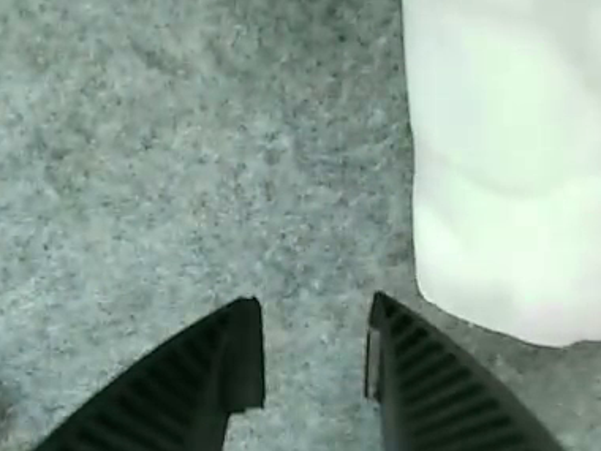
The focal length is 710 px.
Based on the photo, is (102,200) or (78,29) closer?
(78,29)

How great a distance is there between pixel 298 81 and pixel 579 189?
7.0 cm

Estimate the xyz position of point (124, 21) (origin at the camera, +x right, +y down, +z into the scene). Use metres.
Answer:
(-0.034, -0.040, 0.138)

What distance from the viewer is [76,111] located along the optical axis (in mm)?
150

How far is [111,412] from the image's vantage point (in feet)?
0.317

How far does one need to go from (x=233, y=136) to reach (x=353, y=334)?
0.069m

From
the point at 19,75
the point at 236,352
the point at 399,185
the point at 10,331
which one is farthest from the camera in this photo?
the point at 10,331

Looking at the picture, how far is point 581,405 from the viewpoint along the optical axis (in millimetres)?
219

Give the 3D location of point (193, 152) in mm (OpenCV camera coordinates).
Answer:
(-24, -16, 157)

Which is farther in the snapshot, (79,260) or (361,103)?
(79,260)

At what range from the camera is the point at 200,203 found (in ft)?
0.542

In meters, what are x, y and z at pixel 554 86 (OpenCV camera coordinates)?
(0.053, -0.029, 0.147)

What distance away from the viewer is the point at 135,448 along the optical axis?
91mm

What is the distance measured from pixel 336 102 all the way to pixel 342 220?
3.2 cm

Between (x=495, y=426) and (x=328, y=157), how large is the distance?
81 millimetres

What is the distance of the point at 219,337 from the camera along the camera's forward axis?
0.382ft

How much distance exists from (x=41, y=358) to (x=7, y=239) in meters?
0.041

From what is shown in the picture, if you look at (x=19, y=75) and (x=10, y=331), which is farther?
(x=10, y=331)

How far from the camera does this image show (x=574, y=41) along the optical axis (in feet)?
0.464

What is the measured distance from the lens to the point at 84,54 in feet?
0.466

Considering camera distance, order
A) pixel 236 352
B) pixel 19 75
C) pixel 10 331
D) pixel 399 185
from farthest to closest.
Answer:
1. pixel 10 331
2. pixel 399 185
3. pixel 19 75
4. pixel 236 352

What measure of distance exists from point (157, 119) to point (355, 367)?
93 mm

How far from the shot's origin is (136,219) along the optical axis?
0.549 ft
